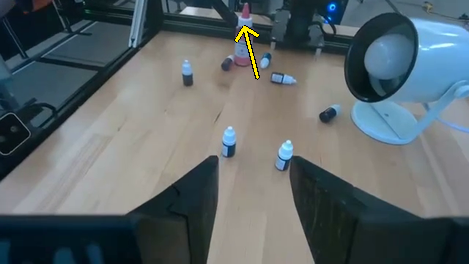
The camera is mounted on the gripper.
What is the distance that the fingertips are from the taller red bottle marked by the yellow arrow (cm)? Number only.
41.2

